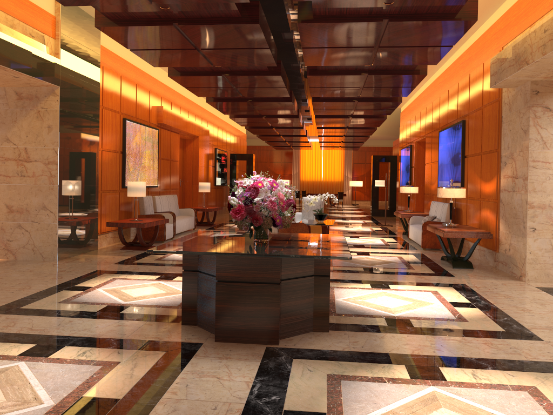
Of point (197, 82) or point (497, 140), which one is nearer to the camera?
point (497, 140)

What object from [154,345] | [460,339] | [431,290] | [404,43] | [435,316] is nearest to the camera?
[154,345]

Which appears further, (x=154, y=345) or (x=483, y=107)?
(x=483, y=107)

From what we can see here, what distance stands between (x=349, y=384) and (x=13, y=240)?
6504mm

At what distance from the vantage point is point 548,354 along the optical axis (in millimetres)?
3710

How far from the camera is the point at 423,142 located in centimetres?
1461

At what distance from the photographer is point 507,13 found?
7.31 metres

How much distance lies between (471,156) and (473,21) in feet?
12.2

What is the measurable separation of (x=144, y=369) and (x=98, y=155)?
20.7ft

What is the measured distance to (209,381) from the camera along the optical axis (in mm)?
3096

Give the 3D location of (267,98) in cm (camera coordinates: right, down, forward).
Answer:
(-22, -222, 1177)

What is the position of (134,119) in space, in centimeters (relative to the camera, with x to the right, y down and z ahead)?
(-315, -153, 1058)

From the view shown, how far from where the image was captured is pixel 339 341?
154 inches

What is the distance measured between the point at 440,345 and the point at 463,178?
241 inches

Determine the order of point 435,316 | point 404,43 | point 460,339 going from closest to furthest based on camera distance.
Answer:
point 460,339, point 435,316, point 404,43

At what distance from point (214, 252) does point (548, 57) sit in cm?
430

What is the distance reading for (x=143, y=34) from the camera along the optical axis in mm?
6538

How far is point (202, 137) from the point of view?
1570 cm

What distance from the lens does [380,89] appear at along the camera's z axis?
10038 mm

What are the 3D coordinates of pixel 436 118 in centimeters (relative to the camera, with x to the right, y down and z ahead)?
(396, -174, 1187)

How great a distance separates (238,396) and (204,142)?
13.6 meters

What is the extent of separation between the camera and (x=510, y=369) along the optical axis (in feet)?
11.1

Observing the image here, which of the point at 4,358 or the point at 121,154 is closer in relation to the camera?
the point at 4,358
